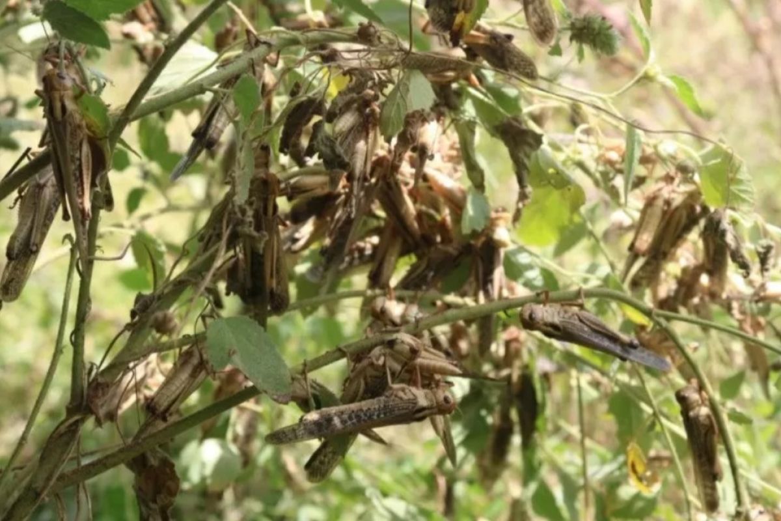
The segment joining the locust near (71, 143) and the plant stem near (582, 443) has a length of 29.5 cm.
Measured across, the green leaf near (249, 353) comes to 1.8 cm.
The width across the locust near (71, 143) works out to 1.4 cm.
In the comparison of the green leaf near (249, 353) and the locust near (71, 143), the larger is the locust.
